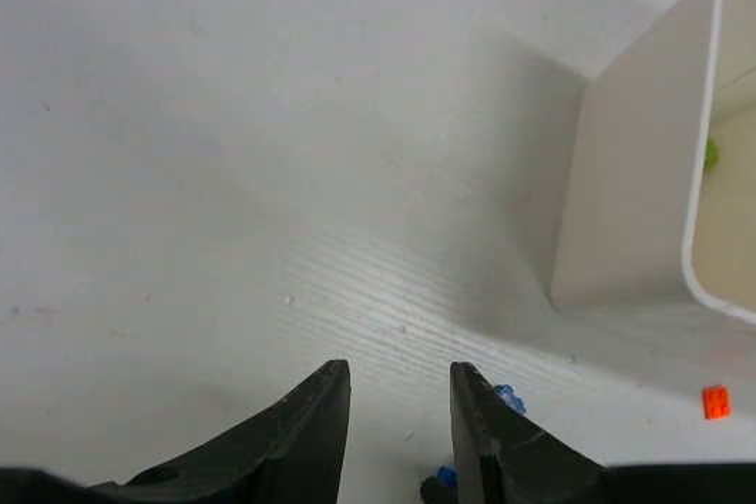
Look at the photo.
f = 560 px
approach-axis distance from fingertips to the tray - 3.5in
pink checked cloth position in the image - not visible
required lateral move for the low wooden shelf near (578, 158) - not in the image
